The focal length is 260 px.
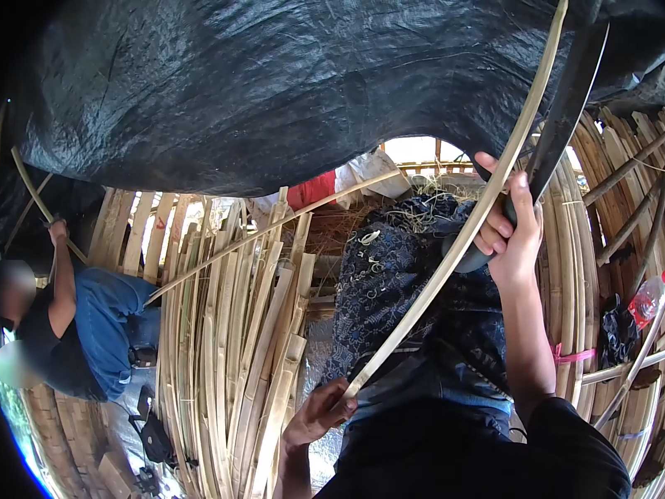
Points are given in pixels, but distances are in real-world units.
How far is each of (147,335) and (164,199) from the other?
53.9cm

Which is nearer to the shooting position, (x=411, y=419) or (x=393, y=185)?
(x=411, y=419)

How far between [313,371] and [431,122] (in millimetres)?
777

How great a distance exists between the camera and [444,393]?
0.354 metres

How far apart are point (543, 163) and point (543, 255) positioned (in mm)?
368

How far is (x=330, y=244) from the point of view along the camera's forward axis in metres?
1.130

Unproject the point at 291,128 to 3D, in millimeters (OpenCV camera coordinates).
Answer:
(-104, -284, 554)

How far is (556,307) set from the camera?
37.8 centimetres

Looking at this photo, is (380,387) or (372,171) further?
(372,171)

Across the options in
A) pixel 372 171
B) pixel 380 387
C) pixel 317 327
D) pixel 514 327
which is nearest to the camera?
pixel 514 327

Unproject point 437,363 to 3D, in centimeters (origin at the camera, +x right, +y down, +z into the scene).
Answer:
(19.7, 22.1, 42.6)

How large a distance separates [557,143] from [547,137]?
1.6 cm

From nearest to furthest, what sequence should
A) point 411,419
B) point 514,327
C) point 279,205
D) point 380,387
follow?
point 514,327
point 411,419
point 380,387
point 279,205

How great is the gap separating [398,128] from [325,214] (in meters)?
0.602

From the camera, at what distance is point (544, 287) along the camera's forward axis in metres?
0.419

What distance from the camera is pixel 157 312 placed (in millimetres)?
743

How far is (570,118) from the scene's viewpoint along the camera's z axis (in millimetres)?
145

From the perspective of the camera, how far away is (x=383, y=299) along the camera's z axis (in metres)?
0.491

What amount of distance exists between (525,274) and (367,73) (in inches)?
18.29

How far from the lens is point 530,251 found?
0.206 m

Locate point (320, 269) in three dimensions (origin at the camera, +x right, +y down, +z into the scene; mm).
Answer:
(-52, 89, 1125)

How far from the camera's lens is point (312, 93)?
46.3cm

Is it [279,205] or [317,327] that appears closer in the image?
[317,327]
